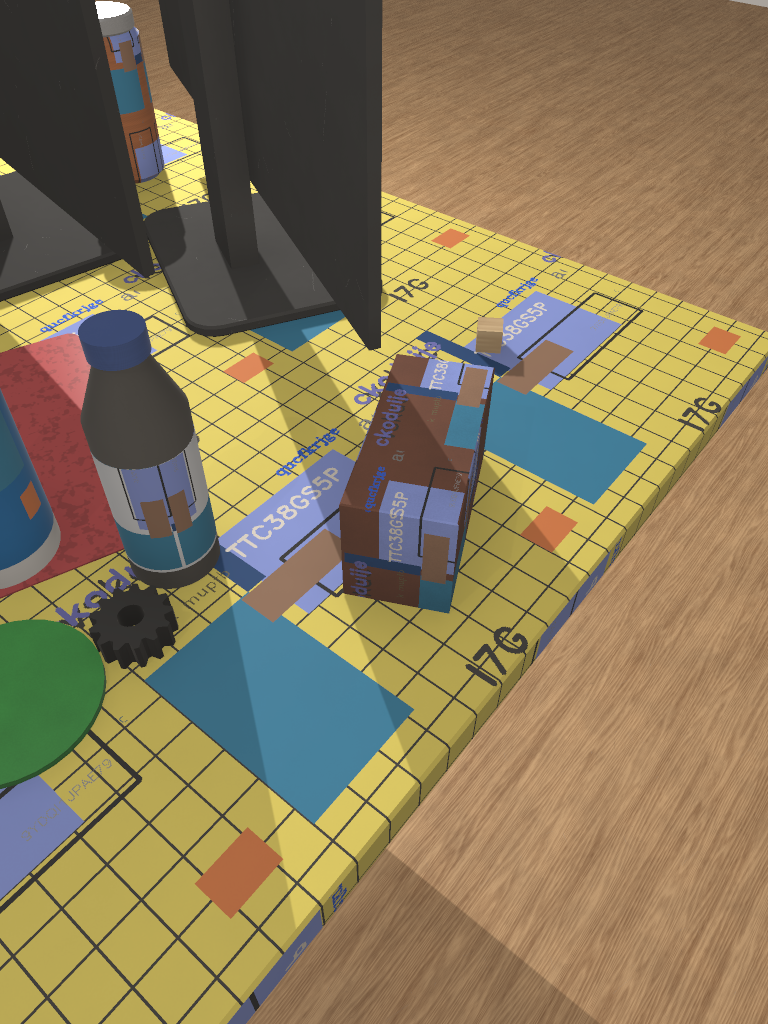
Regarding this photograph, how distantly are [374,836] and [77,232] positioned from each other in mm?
614

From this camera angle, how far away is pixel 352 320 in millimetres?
497

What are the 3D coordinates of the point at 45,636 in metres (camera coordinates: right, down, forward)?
(-0.183, 0.067, 0.430)

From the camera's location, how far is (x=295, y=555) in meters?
0.48

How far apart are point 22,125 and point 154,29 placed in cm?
350.8

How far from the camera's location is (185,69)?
765 millimetres

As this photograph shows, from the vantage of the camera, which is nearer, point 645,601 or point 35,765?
point 35,765

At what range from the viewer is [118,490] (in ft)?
1.32

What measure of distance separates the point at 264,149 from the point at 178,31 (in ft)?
0.90

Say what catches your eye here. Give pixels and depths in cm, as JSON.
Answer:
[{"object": "monitor", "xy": [298, 152], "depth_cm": 50.4}, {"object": "bottle", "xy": [146, 454], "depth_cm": 38.4}]

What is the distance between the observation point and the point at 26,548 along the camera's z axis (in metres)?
0.45

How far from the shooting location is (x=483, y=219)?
2.26 metres

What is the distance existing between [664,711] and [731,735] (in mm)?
96

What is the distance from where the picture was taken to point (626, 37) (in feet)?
11.24

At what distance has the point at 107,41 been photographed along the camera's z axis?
72.8 centimetres

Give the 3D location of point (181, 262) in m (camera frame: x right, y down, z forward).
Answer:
(-0.177, -0.218, 0.695)

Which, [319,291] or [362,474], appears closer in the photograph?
[362,474]

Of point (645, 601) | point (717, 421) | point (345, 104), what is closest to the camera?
point (345, 104)
